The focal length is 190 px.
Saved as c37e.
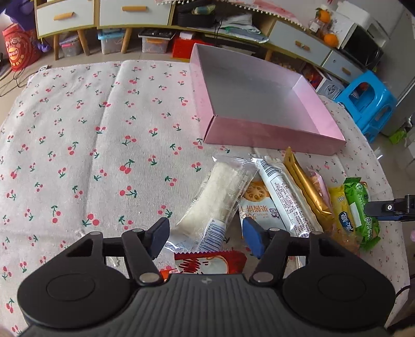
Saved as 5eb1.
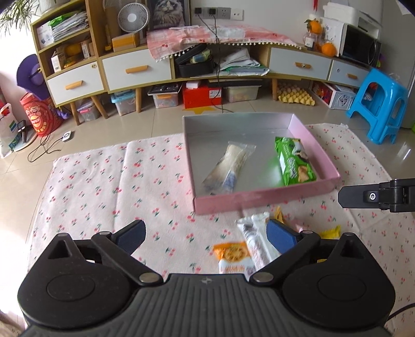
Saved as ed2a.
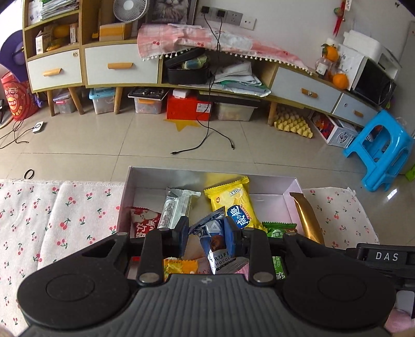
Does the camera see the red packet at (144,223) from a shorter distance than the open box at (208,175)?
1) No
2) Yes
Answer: 2)
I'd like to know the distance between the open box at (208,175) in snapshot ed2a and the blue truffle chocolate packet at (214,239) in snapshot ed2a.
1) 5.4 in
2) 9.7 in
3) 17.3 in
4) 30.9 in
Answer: 1)
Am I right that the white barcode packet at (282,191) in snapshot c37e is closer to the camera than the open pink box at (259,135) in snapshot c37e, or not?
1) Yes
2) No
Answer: 1)
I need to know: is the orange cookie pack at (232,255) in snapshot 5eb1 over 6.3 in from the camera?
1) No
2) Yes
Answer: 2)
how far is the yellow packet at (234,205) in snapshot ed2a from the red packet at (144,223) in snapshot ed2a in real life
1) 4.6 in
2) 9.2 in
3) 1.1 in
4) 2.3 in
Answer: 1)
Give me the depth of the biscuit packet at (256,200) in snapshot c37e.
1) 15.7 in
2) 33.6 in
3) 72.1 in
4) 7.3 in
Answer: 4)
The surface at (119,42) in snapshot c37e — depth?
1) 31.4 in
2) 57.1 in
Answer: 1)
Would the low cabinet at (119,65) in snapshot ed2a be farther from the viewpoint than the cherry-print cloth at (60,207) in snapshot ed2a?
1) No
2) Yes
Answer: 2)
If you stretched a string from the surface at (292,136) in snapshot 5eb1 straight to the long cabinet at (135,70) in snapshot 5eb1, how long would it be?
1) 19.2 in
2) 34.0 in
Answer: 2)
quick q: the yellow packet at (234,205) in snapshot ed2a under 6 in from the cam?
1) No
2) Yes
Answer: 1)
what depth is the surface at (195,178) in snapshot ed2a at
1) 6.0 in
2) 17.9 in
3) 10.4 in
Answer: 3)
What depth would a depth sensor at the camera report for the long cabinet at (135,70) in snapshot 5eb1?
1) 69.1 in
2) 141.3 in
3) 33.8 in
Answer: 3)
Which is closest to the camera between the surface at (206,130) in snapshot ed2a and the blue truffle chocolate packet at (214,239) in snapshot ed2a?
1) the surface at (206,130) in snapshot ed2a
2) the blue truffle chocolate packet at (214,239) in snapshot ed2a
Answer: 2)
